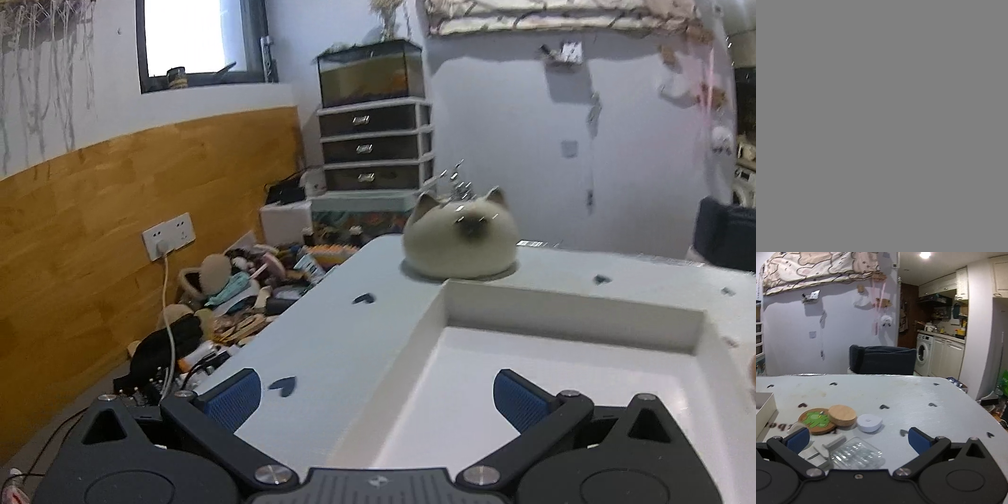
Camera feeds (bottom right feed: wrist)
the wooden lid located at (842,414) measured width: 67 millimeters
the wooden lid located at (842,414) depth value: 351 millimeters
